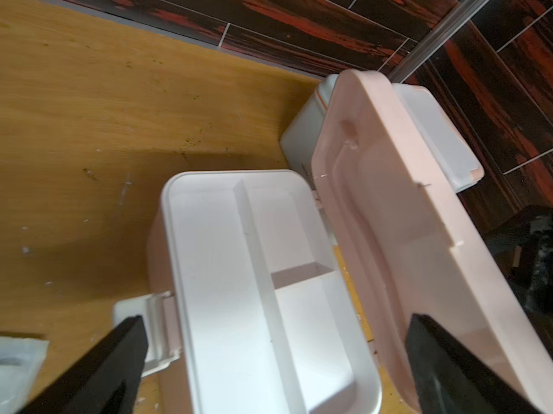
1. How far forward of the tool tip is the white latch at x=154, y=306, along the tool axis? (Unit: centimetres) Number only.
7.4
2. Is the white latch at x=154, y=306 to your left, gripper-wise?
yes
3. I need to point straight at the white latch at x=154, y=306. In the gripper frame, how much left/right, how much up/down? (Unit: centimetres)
8.2 left, 8.1 down
